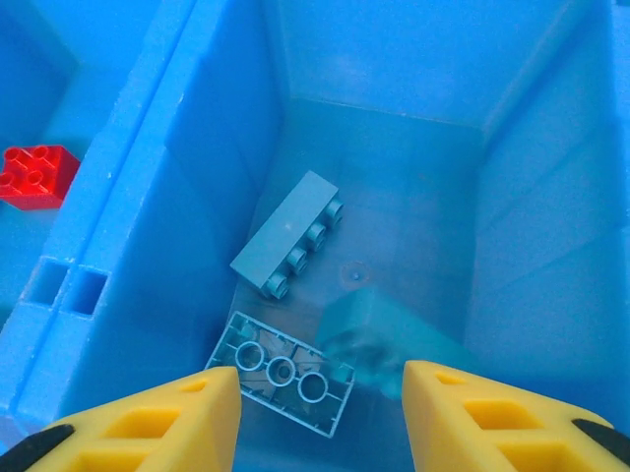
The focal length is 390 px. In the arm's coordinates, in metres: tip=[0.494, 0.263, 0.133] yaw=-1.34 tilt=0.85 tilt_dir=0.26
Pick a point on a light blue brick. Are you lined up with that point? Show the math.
Light blue brick: at (293, 231)
Going straight down, the gripper lands at: (325, 389)
Error right in the image ≈ -0.014 m
Error up in the image ≈ 0.072 m
Image right, in the arm's axes = (cos(yaw), sin(yaw)) = (cos(-1.34), sin(-1.34)) = (0.229, -0.973)
Image up, in the arm's axes = (-sin(yaw), cos(yaw)) = (0.973, 0.229)
Move = error right * image right + error up * image up = -0.014 * (0.229, -0.973) + 0.072 * (0.973, 0.229) = (0.067, 0.030) m
Target = tip + move = (0.494, 0.263) + (0.067, 0.030) = (0.561, 0.293) m
Distance to move = sqrt(0.067^2 + 0.030^2) = 0.073 m
Lined up (within 0.02 m)? 0.073 >= 0.02, so no
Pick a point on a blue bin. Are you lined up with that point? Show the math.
Blue bin: at (465, 123)
Going straight down, the gripper lands at: (325, 389)
Error right in the image ≈ 0.088 m
Error up in the image ≈ 0.150 m
Image right, in the arm's axes = (cos(yaw), sin(yaw)) = (cos(-1.34), sin(-1.34)) = (0.229, -0.973)
Image up, in the arm's axes = (-sin(yaw), cos(yaw)) = (0.973, 0.229)
Move = error right * image right + error up * image up = 0.088 * (0.229, -0.973) + 0.150 * (0.973, 0.229) = (0.166, -0.051) m
Target = tip + move = (0.494, 0.263) + (0.166, -0.051) = (0.660, 0.212) m
Distance to move = sqrt(0.166^2 + (-0.051)^2) = 0.174 m
Lined up (within 0.02 m)? 0.174 >= 0.02, so no
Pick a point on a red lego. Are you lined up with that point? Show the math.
Red lego: at (37, 174)
Going straight down, the gripper lands at: (325, 389)
Error right in the image ≈ -0.161 m
Error up in the image ≈ 0.116 m
Image right, in the arm's axes = (cos(yaw), sin(yaw)) = (cos(-1.34), sin(-1.34)) = (0.229, -0.973)
Image up, in the arm's axes = (-sin(yaw), cos(yaw)) = (0.973, 0.229)
Move = error right * image right + error up * image up = -0.161 * (0.229, -0.973) + 0.116 * (0.973, 0.229) = (0.076, 0.183) m
Target = tip + move = (0.494, 0.263) + (0.076, 0.183) = (0.570, 0.446) m
Distance to move = sqrt(0.076^2 + 0.183^2) = 0.198 m
Lined up (within 0.02 m)? 0.198 >= 0.02, so no
